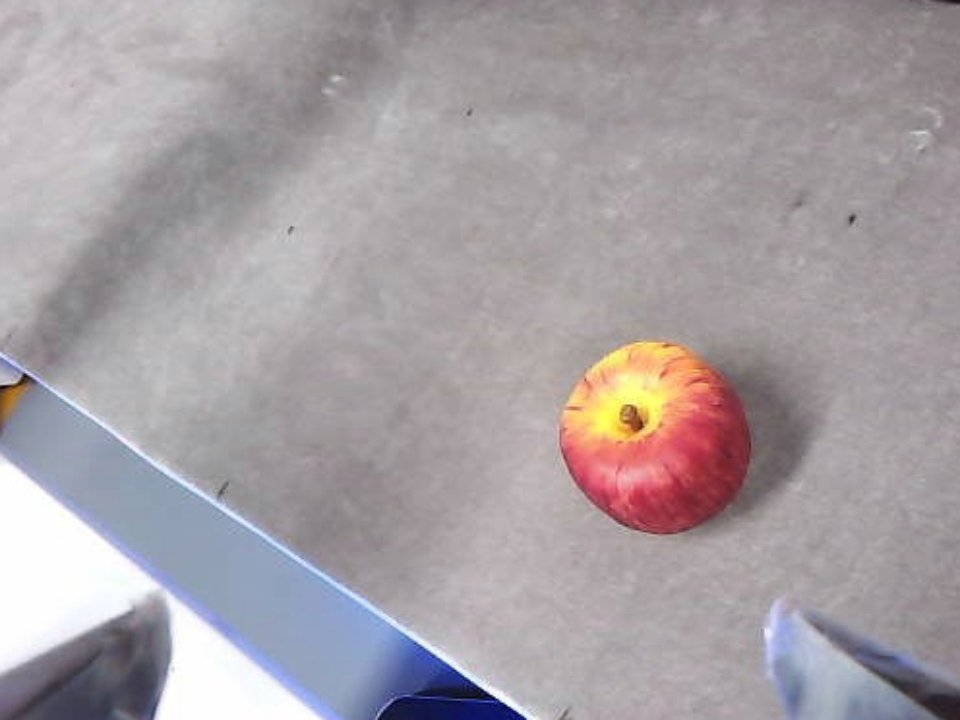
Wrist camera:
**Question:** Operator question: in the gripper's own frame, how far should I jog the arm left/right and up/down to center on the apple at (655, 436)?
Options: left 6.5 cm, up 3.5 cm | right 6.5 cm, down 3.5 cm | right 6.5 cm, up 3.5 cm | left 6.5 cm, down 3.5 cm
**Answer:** right 6.5 cm, down 3.5 cm

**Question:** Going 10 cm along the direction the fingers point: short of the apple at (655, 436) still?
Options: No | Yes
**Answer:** Yes

